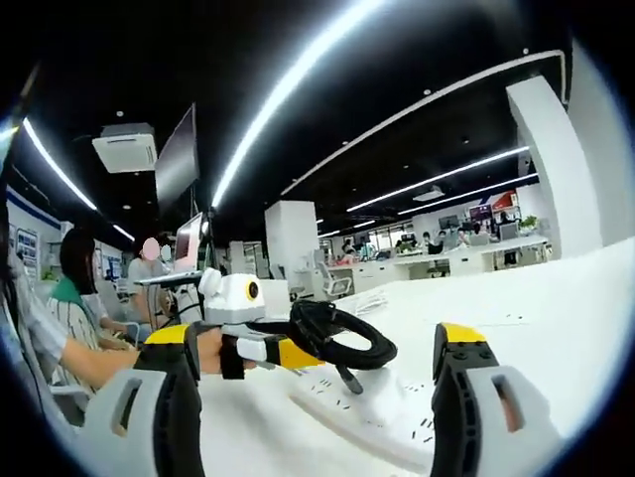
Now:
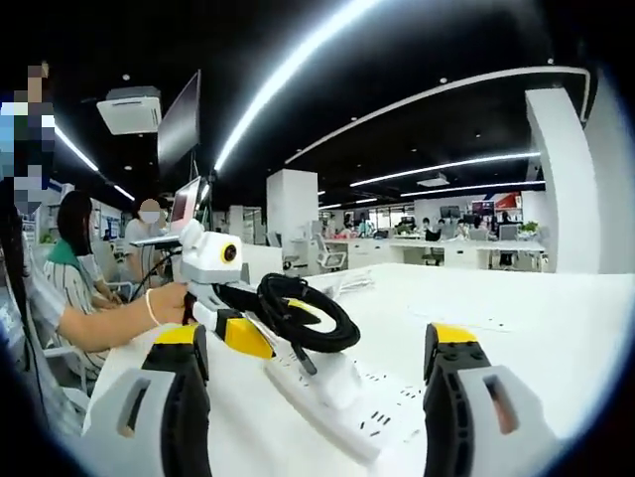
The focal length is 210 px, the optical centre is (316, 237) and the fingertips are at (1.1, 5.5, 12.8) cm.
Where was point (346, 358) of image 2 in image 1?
[390, 372]
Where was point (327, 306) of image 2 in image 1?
[358, 326]
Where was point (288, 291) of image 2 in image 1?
[319, 316]
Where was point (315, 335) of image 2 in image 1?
[356, 353]
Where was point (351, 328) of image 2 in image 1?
[387, 344]
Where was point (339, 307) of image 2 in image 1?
[371, 326]
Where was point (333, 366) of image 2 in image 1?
[378, 382]
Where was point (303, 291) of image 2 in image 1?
[332, 315]
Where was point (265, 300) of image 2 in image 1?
[303, 325]
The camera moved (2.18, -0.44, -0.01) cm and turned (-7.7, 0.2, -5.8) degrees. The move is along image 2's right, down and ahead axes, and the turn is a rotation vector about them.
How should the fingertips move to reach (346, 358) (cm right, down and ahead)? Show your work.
In image 1: (390, 372)
Lens distortion: too large to triangulate
Depth ≈ 14.7 cm
Right of the camera ≈ 2.5 cm
Down from the camera ≈ 9.6 cm
Offset = (right, down, depth) - fingertips = (2.5, 9.6, 14.7) - (1.1, 5.5, 12.8) = (1.4, 4.1, 1.9) cm
Between the fingers? no
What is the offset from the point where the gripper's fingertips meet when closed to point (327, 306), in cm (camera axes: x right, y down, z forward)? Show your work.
In image 1: (358, 326)
Lens distortion: small
Corrected for the turn = (358, 326) rotated by (7.7, -0.2, 5.8) degrees = (348, 298)
Shift in x = 348 - 327 = 21 px
Pixels from centre = 348 - 316 = 32 px
Depth = (focal length * move right - pixels from centre * move ahead) / shift = (210 * 2.18 - 32 * (-0.01)) / 21 = (457.8 - (-0.32)) / 21 = 458.12 / 21 = 21.8 cm
Right of the camera ≈ 1.3 cm
Down from the camera ≈ 7.4 cm
Offset = (right, down, depth) - fingertips = (1.3, 7.4, 21.8) - (1.1, 5.5, 12.8) = (0.2, 1.9, 9.0) cm
Between the fingers? no
